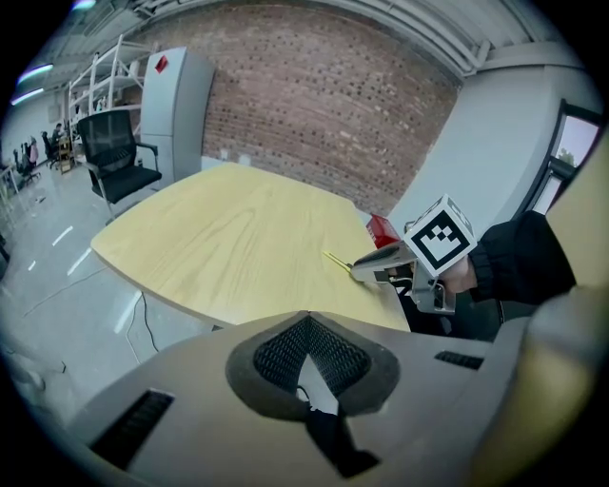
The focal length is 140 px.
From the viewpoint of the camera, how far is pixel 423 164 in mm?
1272

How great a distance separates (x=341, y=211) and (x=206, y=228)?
1.325ft

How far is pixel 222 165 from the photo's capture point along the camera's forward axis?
0.47 m

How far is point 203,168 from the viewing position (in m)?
1.52

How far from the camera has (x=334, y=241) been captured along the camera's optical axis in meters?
0.33

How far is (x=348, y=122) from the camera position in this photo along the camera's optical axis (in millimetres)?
1162

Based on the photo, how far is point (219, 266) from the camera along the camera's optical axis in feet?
0.61

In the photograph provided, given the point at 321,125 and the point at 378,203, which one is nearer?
the point at 321,125

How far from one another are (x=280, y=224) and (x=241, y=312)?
7.81 inches

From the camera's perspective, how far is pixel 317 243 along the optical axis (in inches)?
11.95

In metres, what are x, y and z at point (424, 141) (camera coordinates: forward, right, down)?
(1.121, 1.318, -1.117)

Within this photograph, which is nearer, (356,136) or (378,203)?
(356,136)

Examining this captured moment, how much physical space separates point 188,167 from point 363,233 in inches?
74.95

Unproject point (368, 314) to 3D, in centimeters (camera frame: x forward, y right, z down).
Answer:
(21.3, 10.4, 12.2)

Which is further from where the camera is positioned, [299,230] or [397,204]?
[397,204]

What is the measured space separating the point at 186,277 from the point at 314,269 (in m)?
0.19

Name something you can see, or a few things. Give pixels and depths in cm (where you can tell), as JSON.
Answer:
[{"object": "office chair", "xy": [118, 153]}, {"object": "knife", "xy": [338, 262], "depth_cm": 27.6}]

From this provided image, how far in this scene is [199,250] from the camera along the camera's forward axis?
18.9 centimetres
